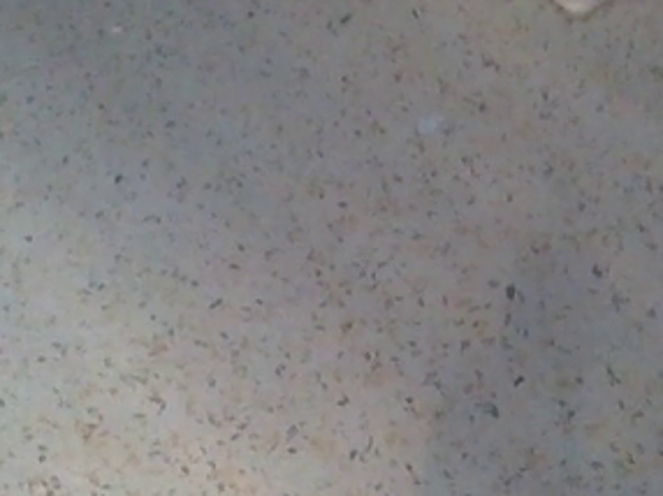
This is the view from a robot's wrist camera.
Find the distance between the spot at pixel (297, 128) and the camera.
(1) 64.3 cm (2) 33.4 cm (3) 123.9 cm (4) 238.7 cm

2

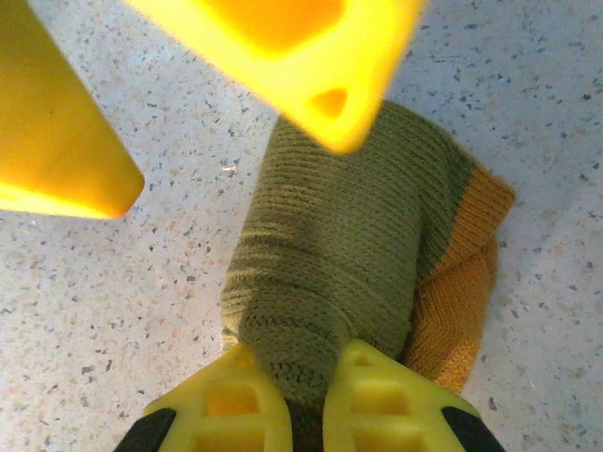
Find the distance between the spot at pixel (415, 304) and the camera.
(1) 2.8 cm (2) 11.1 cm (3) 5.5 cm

2

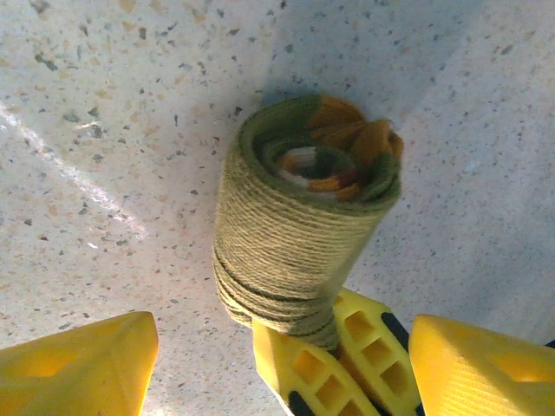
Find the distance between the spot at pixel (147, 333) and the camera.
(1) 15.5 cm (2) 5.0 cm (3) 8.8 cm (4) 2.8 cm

3

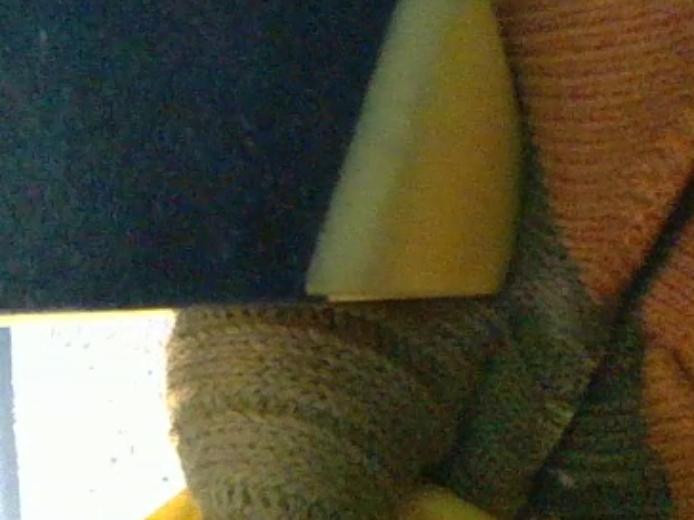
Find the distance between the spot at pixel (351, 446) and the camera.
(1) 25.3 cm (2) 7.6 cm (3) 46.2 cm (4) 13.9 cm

2

